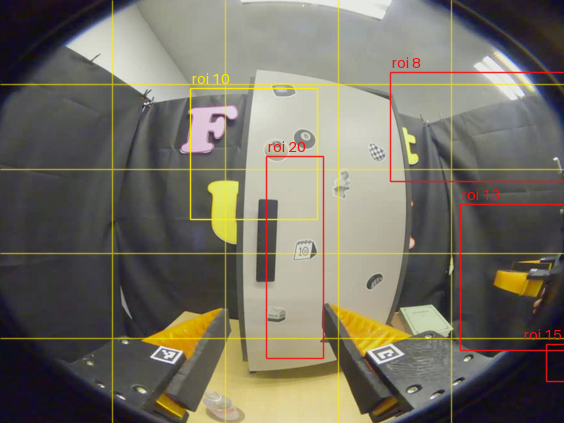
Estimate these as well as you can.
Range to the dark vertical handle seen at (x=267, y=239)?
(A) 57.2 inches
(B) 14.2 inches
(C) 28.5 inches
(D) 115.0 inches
(B) 14.2 inches
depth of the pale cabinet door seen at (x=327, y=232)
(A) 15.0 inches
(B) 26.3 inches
(A) 15.0 inches
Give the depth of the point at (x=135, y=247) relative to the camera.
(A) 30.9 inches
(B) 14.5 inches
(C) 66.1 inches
(A) 30.9 inches
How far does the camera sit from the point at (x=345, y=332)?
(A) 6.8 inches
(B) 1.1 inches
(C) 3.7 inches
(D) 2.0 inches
(C) 3.7 inches
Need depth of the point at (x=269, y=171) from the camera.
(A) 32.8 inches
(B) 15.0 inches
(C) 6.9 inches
(B) 15.0 inches
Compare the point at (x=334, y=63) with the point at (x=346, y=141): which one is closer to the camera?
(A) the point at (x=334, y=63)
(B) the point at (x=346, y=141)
(B) the point at (x=346, y=141)
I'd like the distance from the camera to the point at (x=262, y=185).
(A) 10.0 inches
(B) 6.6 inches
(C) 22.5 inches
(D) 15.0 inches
(D) 15.0 inches
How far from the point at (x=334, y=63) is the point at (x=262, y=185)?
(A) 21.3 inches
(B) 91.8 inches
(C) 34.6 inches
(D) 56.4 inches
(B) 91.8 inches
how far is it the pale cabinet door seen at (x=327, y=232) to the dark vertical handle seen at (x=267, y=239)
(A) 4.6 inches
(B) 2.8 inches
(A) 4.6 inches
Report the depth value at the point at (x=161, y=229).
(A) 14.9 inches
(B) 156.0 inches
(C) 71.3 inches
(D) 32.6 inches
(D) 32.6 inches
